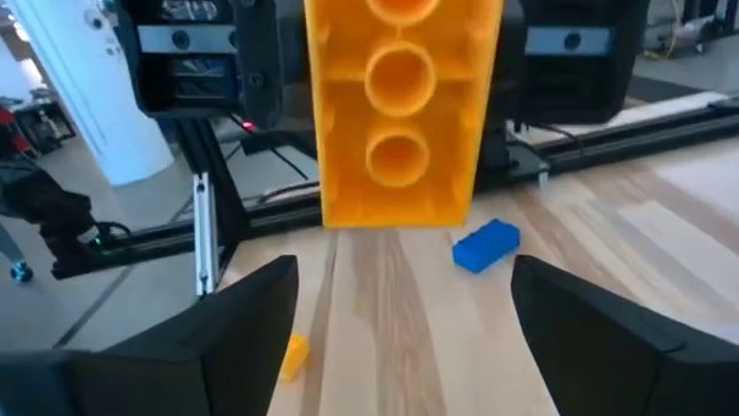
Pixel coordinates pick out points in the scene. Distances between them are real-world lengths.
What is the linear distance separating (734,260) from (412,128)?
1.259 ft

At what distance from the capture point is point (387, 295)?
380 mm

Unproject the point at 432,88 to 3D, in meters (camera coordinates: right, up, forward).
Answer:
(0.012, 0.022, 0.073)

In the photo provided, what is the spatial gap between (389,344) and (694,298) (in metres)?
0.237

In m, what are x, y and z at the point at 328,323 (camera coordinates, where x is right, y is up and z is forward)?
(-0.038, -0.106, 0.364)

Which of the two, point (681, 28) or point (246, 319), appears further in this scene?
point (681, 28)

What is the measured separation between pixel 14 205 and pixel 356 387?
1.663 ft

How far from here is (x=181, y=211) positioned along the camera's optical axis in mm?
3046

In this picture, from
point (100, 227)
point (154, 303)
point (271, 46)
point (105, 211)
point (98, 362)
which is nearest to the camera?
point (98, 362)

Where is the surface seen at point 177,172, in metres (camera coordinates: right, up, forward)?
(-1.939, 0.358, 3.954)

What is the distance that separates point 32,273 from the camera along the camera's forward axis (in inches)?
106.40

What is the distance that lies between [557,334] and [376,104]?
0.203 ft

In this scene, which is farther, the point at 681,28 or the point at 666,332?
the point at 681,28

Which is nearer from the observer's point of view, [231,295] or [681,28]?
[231,295]

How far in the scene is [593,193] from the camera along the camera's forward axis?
0.457 metres

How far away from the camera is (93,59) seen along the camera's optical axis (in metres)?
3.438

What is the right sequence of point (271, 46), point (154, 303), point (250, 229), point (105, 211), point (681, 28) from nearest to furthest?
1. point (271, 46)
2. point (250, 229)
3. point (154, 303)
4. point (105, 211)
5. point (681, 28)

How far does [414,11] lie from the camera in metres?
0.068

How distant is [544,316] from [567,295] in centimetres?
1.1

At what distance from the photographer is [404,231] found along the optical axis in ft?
1.564

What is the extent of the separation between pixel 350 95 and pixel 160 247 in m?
0.571

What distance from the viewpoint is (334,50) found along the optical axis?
0.236ft

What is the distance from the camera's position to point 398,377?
0.968 ft
